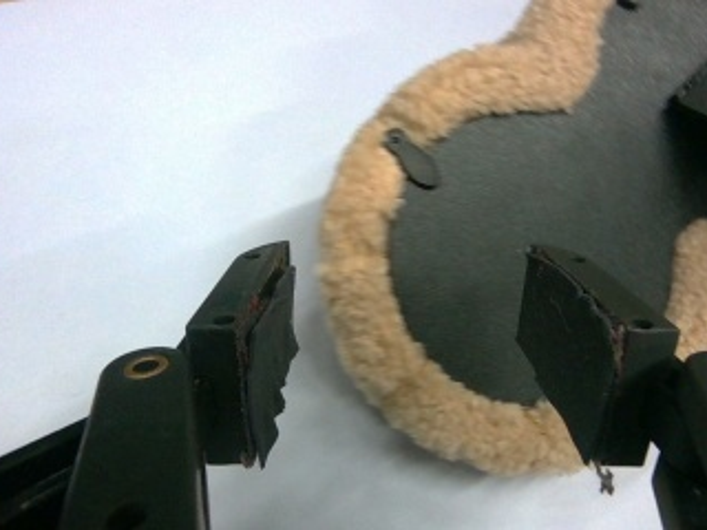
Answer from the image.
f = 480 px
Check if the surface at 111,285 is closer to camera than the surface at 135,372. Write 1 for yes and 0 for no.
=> 0
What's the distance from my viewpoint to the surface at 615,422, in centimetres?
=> 7.4
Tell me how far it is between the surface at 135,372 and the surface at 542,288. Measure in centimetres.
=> 7.5
